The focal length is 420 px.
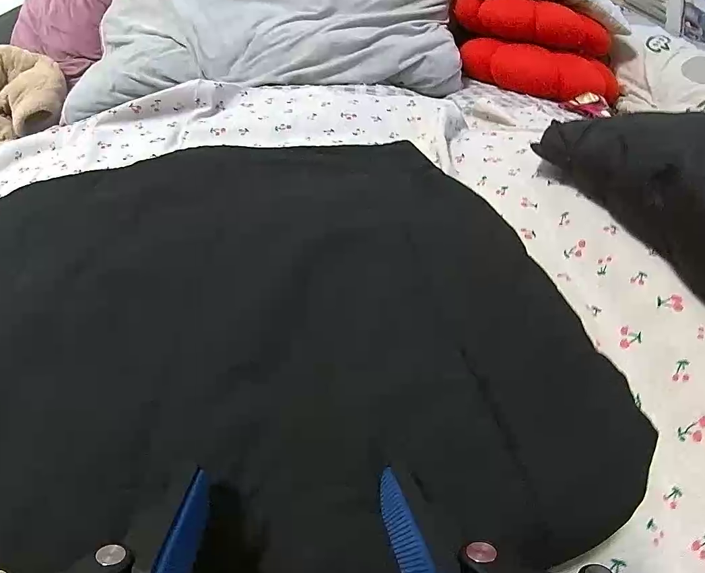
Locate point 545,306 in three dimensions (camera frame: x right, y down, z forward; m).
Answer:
(0.099, 0.006, 0.198)

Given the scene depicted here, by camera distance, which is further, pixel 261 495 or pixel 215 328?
pixel 215 328

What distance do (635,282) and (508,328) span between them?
11.3 cm

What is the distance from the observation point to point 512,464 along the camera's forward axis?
0.133 meters

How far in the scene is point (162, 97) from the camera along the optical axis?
1.640 ft

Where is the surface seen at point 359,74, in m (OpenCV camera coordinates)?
(0.026, -0.402, 0.717)

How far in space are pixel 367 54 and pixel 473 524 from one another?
2.614ft

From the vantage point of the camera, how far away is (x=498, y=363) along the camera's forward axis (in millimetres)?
170

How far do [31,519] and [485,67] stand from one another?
38.53 inches

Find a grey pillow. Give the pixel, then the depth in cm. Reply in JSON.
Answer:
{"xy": [281, 9], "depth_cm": 72.5}

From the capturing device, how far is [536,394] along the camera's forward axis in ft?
0.517

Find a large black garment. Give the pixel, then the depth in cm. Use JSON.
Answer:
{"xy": [194, 326], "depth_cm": 18.4}

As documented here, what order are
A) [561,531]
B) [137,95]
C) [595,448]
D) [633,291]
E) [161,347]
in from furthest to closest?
[137,95], [633,291], [161,347], [595,448], [561,531]

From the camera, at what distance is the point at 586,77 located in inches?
27.81

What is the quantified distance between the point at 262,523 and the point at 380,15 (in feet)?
2.988

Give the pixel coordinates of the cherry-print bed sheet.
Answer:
(699, 501)

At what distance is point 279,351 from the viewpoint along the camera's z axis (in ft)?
0.570

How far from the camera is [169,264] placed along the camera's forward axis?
22.1cm

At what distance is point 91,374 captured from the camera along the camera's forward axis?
160 mm

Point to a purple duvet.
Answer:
[66, 9]

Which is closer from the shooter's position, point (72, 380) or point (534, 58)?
point (72, 380)
